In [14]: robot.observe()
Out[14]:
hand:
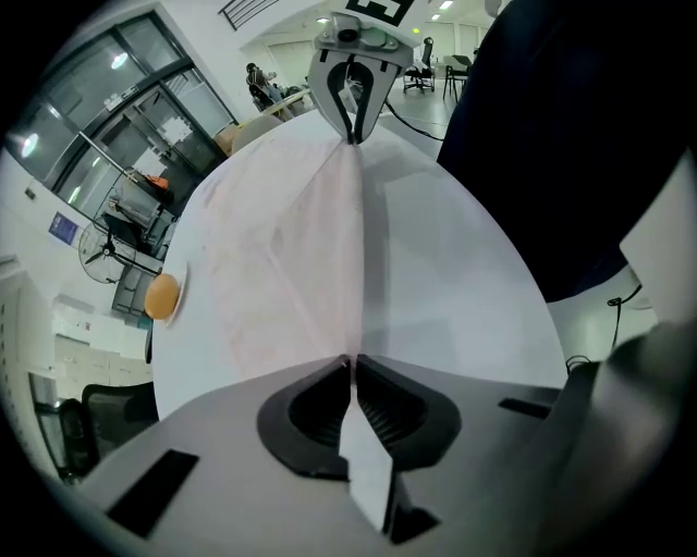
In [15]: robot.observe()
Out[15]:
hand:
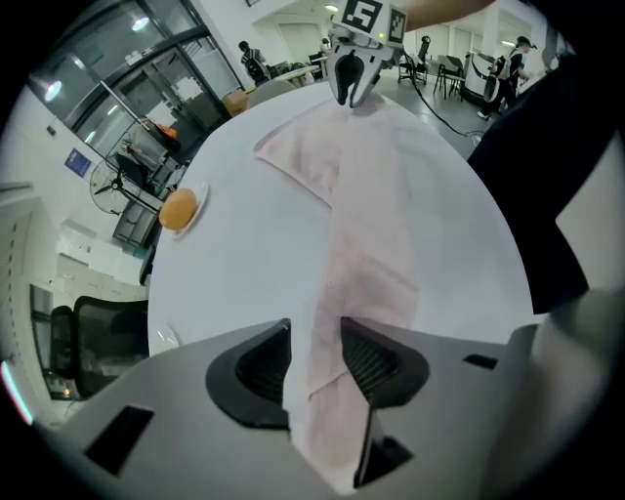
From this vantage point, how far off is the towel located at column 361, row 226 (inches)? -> 6.1 inches.
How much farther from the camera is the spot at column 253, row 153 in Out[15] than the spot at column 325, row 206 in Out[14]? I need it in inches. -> 3.0 inches.
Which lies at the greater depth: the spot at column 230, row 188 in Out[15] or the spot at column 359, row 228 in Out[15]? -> The spot at column 230, row 188 in Out[15].
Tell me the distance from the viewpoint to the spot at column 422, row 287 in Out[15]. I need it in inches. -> 4.8 inches.
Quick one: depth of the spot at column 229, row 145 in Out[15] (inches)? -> 13.9 inches.
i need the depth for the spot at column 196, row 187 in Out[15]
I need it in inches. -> 12.3 inches.
